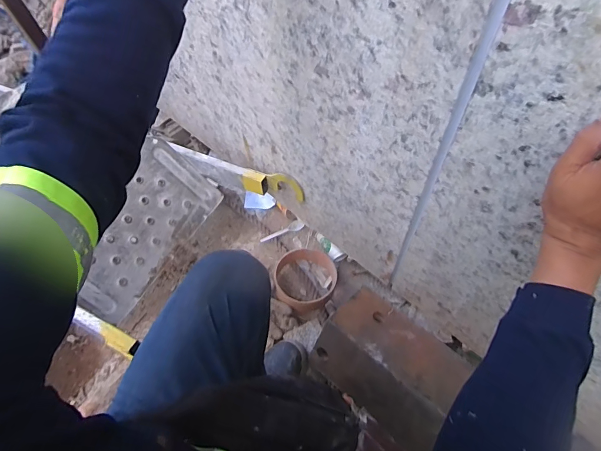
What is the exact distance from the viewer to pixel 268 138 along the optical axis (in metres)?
0.81

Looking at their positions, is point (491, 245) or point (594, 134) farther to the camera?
point (491, 245)

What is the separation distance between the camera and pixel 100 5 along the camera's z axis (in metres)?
0.29

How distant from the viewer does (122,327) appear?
37.88 inches

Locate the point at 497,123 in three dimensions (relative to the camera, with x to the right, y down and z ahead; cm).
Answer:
(21.2, -11.0, 39.6)

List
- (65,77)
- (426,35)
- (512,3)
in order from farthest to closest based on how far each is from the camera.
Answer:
1. (426,35)
2. (512,3)
3. (65,77)

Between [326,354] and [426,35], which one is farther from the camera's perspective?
[326,354]

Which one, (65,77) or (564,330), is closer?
(65,77)

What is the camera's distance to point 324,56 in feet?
1.69

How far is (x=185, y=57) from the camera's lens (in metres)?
0.85

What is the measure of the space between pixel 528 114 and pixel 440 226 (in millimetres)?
249

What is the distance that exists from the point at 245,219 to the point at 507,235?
773 millimetres

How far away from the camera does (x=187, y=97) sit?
100.4 centimetres

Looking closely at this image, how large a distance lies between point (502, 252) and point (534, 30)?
30.8cm

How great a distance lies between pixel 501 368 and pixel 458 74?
0.30 metres

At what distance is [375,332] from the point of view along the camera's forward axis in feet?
2.52

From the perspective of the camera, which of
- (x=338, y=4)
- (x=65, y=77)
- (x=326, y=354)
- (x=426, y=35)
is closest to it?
(x=65, y=77)

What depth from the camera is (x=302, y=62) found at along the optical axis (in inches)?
21.95

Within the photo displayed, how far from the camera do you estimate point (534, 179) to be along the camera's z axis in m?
0.41

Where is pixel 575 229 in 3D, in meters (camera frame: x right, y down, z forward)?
(0.253, 0.004, 0.338)

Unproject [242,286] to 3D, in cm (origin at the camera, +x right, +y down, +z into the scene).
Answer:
(-8.1, 8.5, 51.4)

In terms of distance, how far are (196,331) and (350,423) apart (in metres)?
0.23

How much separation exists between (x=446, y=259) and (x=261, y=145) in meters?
0.48
